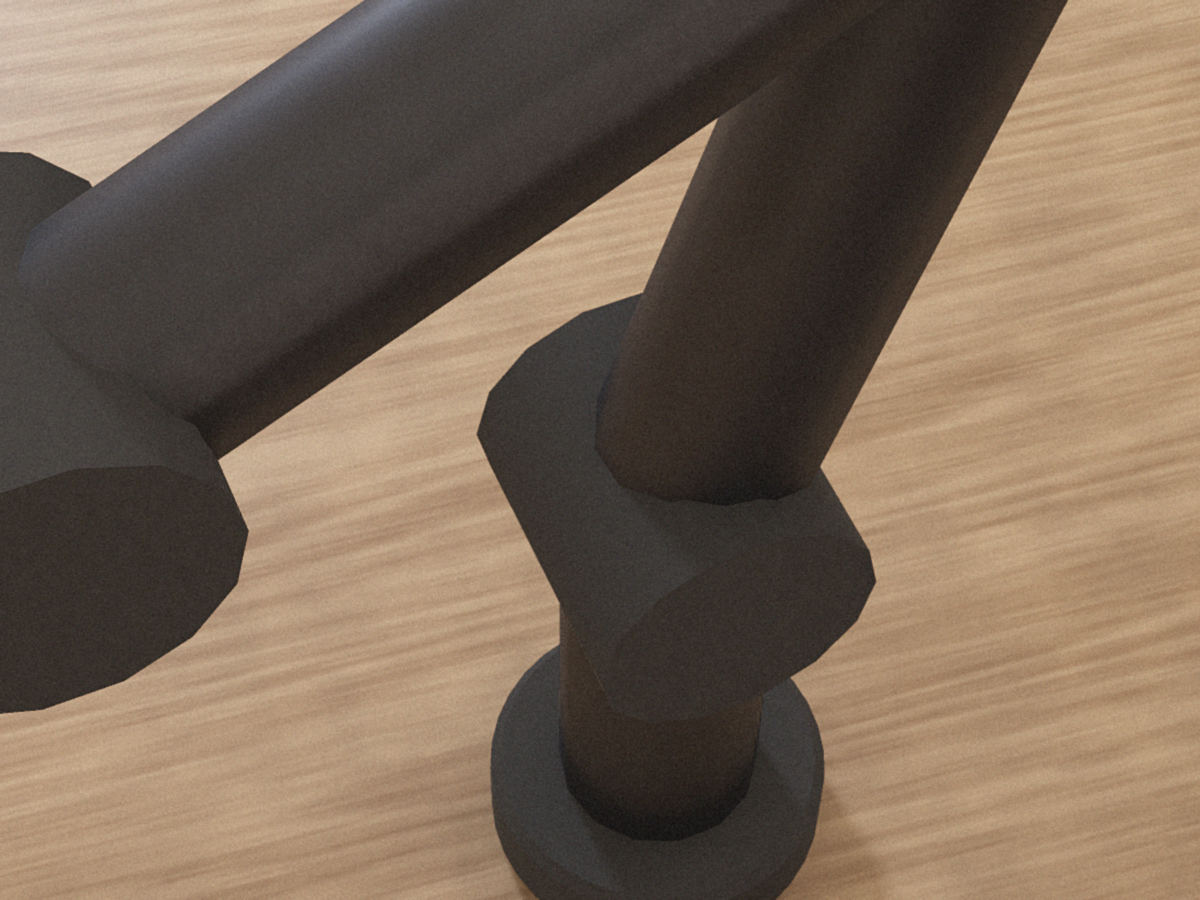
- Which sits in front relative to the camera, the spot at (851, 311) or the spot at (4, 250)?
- The spot at (4, 250)
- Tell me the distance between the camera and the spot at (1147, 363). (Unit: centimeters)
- 117.3 centimetres
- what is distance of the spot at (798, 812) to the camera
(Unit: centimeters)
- 100.9 centimetres
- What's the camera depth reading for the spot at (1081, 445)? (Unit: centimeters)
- 114.8 centimetres
